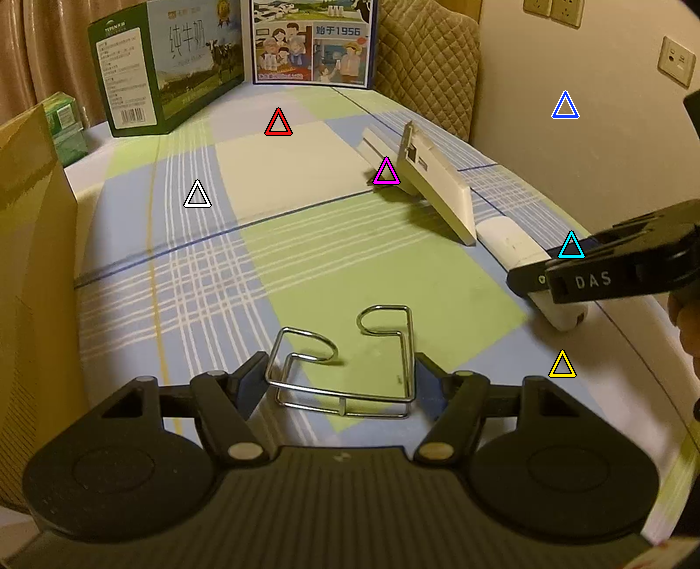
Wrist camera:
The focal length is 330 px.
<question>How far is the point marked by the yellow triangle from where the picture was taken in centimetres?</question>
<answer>~17 cm</answer>
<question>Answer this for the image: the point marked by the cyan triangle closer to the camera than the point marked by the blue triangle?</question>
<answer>yes</answer>
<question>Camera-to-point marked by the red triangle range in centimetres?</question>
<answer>~40 cm</answer>
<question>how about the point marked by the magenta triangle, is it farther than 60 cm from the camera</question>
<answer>no</answer>
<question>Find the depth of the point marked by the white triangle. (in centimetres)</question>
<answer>~28 cm</answer>
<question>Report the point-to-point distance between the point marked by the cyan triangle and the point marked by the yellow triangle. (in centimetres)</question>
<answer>~9 cm</answer>
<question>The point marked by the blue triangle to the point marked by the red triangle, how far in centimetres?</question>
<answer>~69 cm</answer>
